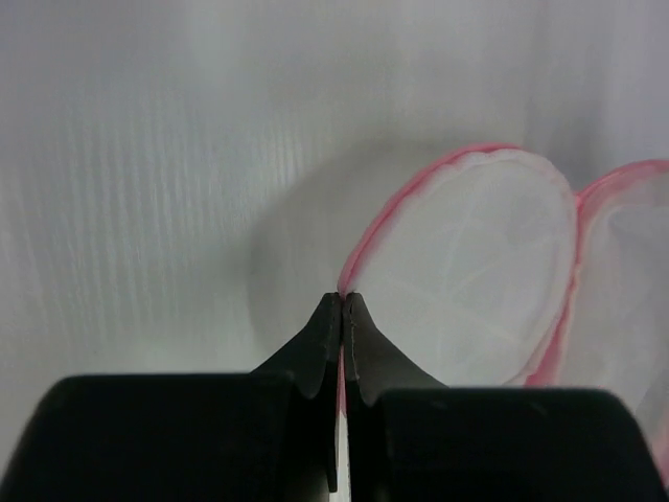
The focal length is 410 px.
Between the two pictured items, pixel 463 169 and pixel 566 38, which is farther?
pixel 566 38

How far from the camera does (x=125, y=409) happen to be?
3.3 centimetres

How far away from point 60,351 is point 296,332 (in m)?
0.083

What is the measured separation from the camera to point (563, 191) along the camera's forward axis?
0.203 m

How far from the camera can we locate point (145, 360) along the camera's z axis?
0.146 metres

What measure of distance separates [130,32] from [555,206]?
0.640ft

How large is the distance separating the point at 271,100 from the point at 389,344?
9.8 centimetres

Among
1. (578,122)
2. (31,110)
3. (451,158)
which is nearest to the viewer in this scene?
(31,110)

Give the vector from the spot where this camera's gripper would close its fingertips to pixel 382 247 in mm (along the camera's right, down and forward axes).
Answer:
(17, -21, 23)

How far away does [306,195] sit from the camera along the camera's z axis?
16.1cm

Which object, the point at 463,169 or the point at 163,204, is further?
the point at 463,169

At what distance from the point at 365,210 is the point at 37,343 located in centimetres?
12.5

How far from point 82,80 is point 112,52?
0.040 ft

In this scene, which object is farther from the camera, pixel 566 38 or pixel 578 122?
pixel 578 122

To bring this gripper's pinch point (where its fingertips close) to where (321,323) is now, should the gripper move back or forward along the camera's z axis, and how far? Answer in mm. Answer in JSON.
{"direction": "back", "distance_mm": 39}

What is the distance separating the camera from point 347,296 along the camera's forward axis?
0.139 metres

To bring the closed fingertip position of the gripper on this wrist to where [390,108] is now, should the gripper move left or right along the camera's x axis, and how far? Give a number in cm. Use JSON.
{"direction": "right", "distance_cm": 2.0}

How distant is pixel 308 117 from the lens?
15.4 centimetres

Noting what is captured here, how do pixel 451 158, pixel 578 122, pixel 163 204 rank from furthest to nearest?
pixel 578 122
pixel 451 158
pixel 163 204

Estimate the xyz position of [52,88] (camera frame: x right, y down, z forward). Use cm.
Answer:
(-8.2, -4.7, 11.6)

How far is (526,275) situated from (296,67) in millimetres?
149

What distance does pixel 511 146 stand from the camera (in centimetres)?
20.9

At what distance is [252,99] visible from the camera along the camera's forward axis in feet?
0.468

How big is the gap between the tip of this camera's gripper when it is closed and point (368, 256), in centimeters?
3.0

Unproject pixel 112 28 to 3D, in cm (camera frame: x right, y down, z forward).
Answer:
(-6.7, -6.6, 11.9)

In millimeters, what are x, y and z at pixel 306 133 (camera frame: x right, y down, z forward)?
(-13, -45, 155)

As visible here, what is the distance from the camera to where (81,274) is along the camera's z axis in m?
0.130
